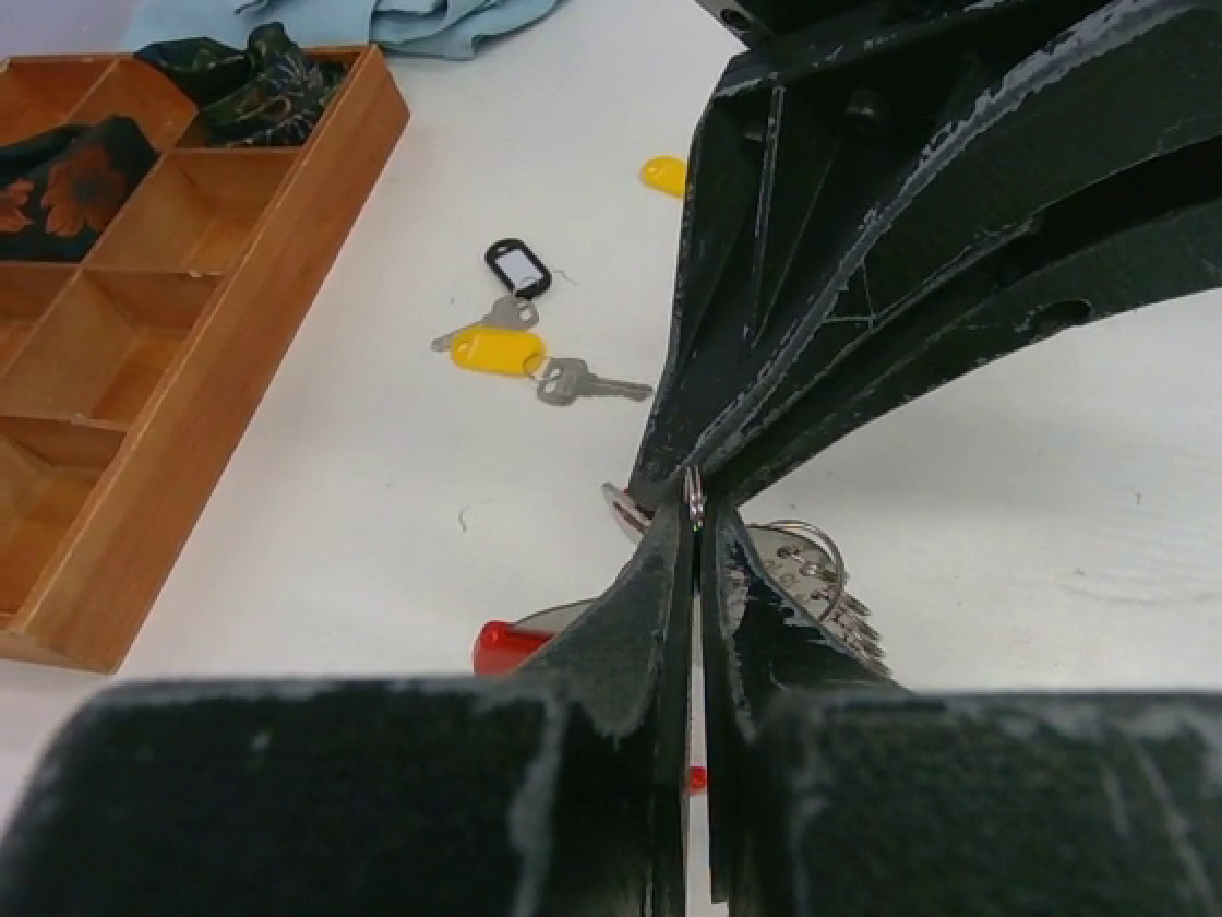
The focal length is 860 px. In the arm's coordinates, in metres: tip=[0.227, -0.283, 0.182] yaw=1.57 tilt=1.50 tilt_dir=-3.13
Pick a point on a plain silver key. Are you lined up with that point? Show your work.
Plain silver key: at (564, 380)
Where the gripper would land if it went straight down: (787, 755)
Offset right in the picture ≈ -0.091 m
Offset up in the picture ≈ 0.163 m
Picture right, in the arm's axes = (cos(yaw), sin(yaw)) = (cos(1.57), sin(1.57)) = (0.001, 1.000)
Picture up, in the arm's axes = (-sin(yaw), cos(yaw)) = (-1.000, 0.001)
Move = offset right × picture right + offset up × picture up = -0.091 × (0.001, 1.000) + 0.163 × (-1.000, 0.001) = (-0.163, -0.091) m
Target = tip + move = (0.227, -0.283) + (-0.163, -0.091) = (0.064, -0.374) m
Length of the move = √((-0.163)² + (-0.091)²) = 0.187 m
Lined up (within 0.02 m)? 0.187 ≥ 0.02, so no
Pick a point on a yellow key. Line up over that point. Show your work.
Yellow key: at (483, 348)
Where the gripper would land if it went straight down: (787, 755)
Offset right in the picture ≈ -0.131 m
Offset up in the picture ≈ 0.185 m
Picture right, in the arm's axes = (cos(yaw), sin(yaw)) = (cos(1.57), sin(1.57)) = (0.001, 1.000)
Picture up, in the arm's axes = (-sin(yaw), cos(yaw)) = (-1.000, 0.001)
Move = offset right × picture right + offset up × picture up = -0.131 × (0.001, 1.000) + 0.185 × (-1.000, 0.001) = (-0.185, -0.131) m
Target = tip + move = (0.227, -0.283) + (-0.185, -0.131) = (0.042, -0.414) m
Length of the move = √((-0.185)² + (-0.131)²) = 0.227 m
Lined up already (within 0.02 m)? 0.227 ≥ 0.02, so no
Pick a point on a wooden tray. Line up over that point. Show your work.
Wooden tray: at (142, 352)
Where the gripper would land if it went straight down: (787, 755)
Offset right in the picture ≈ -0.312 m
Offset up in the picture ≈ 0.202 m
Picture right, in the arm's axes = (cos(yaw), sin(yaw)) = (cos(1.57), sin(1.57)) = (0.001, 1.000)
Picture up, in the arm's axes = (-sin(yaw), cos(yaw)) = (-1.000, 0.001)
Move = offset right × picture right + offset up × picture up = -0.312 × (0.001, 1.000) + 0.202 × (-1.000, 0.001) = (-0.202, -0.312) m
Target = tip + move = (0.227, -0.283) + (-0.202, -0.312) = (0.025, -0.595) m
Length of the move = √((-0.202)² + (-0.312)²) = 0.372 m
Lined up already (within 0.02 m)? 0.372 ≥ 0.02, so no
